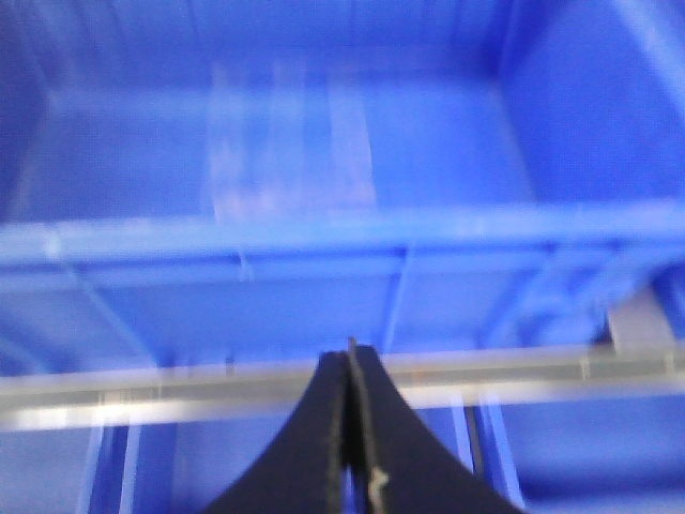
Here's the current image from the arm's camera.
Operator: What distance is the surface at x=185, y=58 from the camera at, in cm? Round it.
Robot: Relative to the camera, the surface at x=185, y=58 sits at a depth of 49 centimeters.
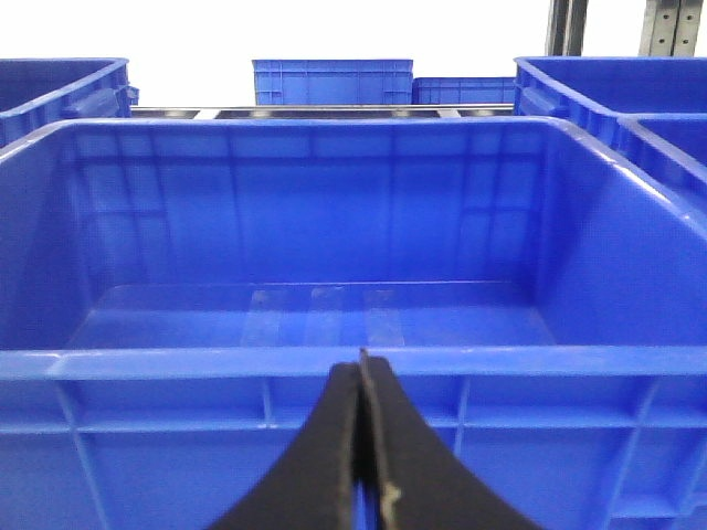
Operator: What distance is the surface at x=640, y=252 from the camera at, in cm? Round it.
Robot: Relative to the camera, the surface at x=640, y=252 sits at a depth of 33 centimeters.
